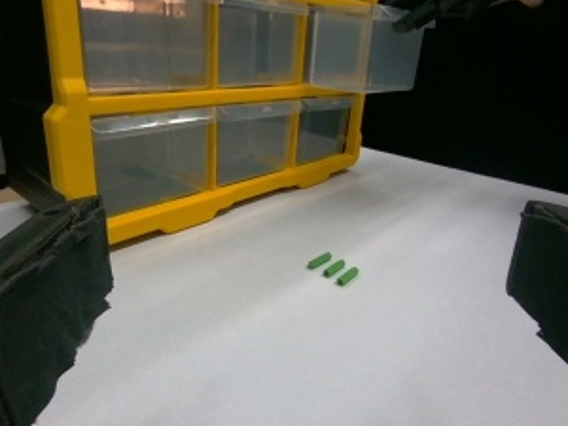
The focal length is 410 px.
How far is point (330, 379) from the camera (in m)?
0.22
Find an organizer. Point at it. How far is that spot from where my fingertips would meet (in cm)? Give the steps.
Where the fingertips would meet: at (305, 226), depth: about 11.4 cm
Organizer: at (182, 118), depth: about 34.1 cm
Ahead = object depth - fingertip depth = 34.1 - 11.4 = 22.7 cm
Right of the fingertips: about -8.3 cm
Down from the fingertips: about -7.5 cm
Total distance = sqrt(ahead^2 + right^2 + down^2) = sqrt(22.7^2 + (-8.3)^2 + (-7.5)^2) = 25.3 cm
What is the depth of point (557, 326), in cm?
8.1
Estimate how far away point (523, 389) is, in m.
0.22
